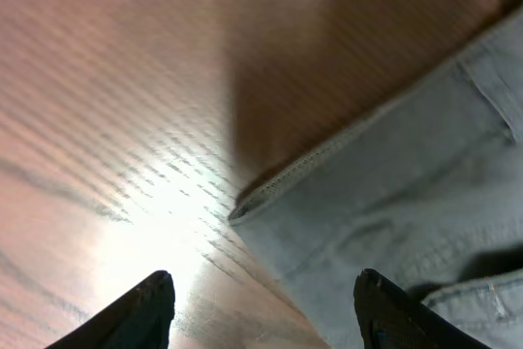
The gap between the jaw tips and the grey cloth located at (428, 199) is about 0.115 m.
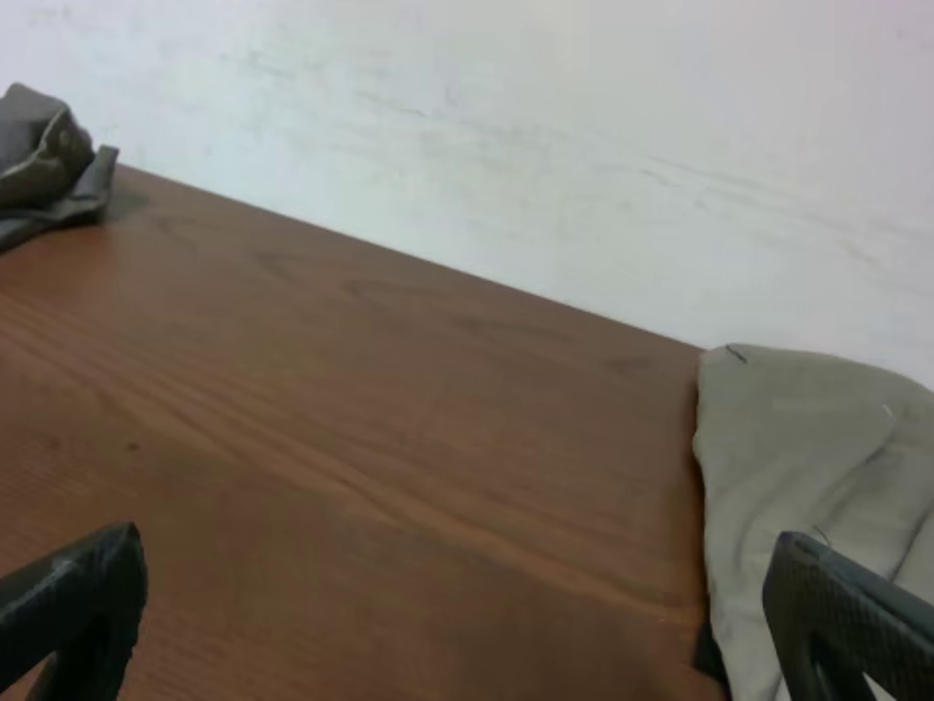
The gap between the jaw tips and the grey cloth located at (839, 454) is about 0.390 m.
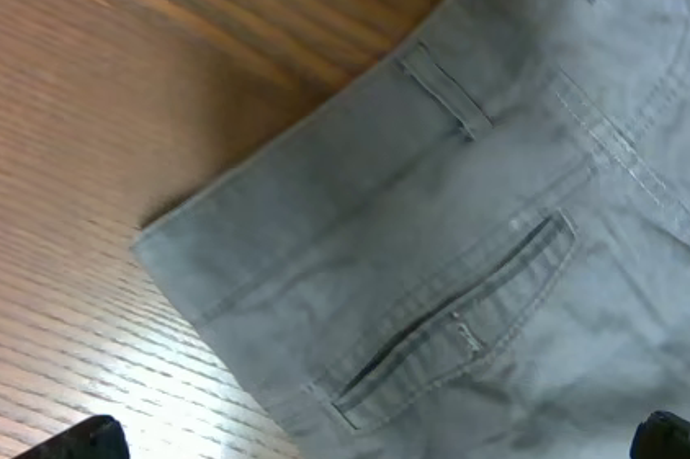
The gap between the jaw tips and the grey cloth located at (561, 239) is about 0.181 m.
